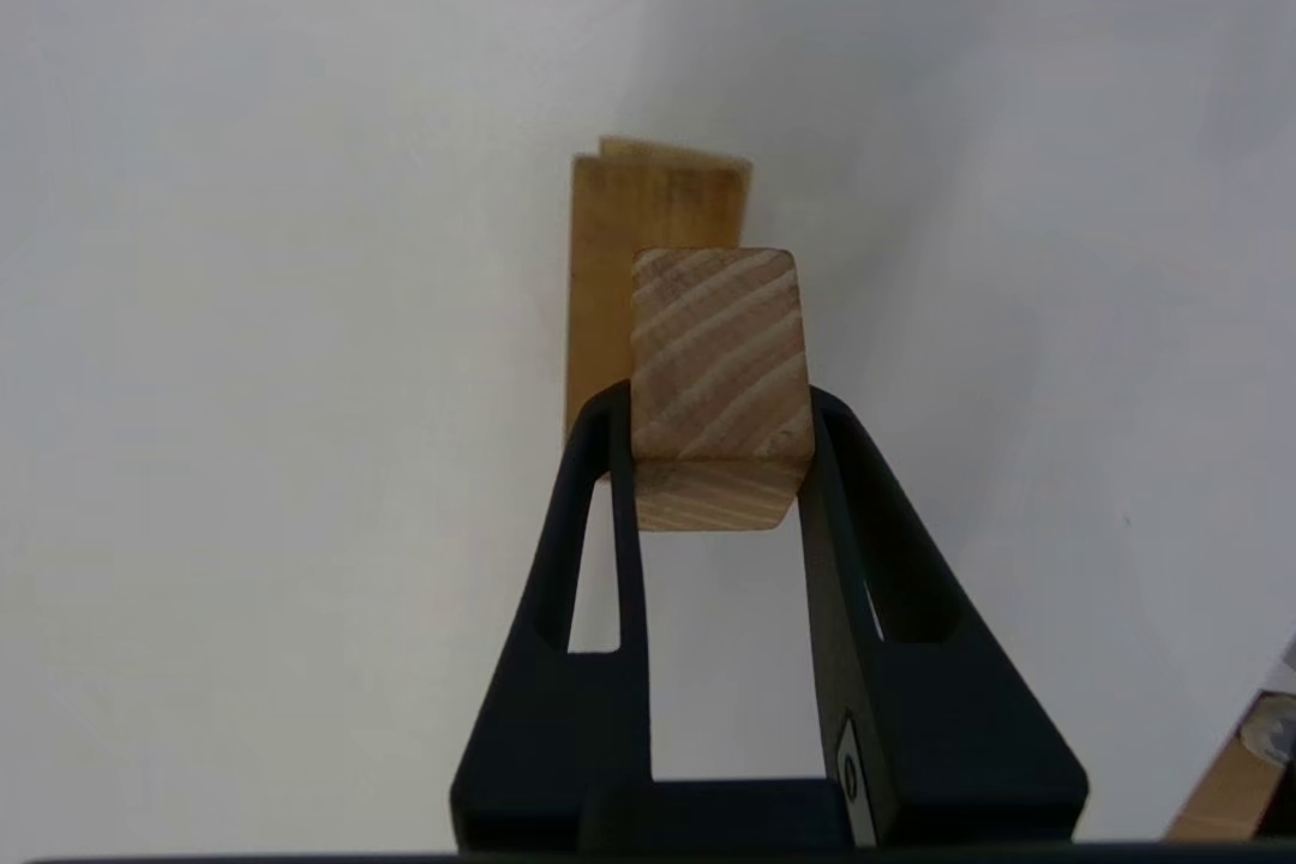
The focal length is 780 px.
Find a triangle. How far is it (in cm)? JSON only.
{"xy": [721, 353], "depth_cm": 10.9}
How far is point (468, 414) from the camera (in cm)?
19.0
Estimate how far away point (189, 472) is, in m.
0.195
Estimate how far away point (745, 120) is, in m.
0.165
